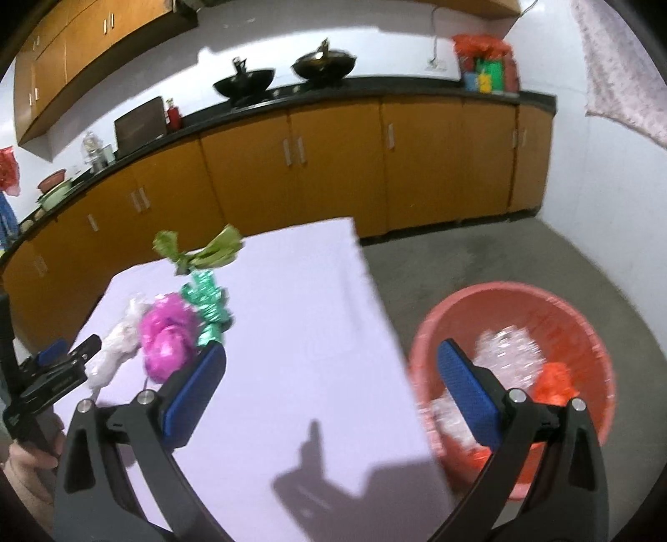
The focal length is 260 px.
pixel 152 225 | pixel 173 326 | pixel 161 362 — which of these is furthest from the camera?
pixel 152 225

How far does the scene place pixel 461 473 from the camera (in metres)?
0.13

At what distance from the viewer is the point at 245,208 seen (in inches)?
41.91

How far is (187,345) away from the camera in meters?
0.25

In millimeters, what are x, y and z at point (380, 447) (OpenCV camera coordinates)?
(39, 141, 169)

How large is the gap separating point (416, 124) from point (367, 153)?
0.26m

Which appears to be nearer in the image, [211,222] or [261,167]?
[261,167]

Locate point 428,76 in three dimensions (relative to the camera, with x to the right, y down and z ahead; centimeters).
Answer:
(62.4, -126.2, 120.5)

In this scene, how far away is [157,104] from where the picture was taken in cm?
103.9

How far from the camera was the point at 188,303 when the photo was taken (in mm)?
307

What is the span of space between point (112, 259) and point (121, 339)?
125.7 cm

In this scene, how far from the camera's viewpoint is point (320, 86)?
1003 mm

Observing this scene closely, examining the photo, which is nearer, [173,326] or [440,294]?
[173,326]

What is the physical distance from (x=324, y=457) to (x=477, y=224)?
1482 millimetres

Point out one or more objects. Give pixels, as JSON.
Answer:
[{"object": "red bin", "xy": [583, 334]}]

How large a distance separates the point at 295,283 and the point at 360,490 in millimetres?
268

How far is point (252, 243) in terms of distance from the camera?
45.8 centimetres

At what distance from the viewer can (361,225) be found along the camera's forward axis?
119.9 cm
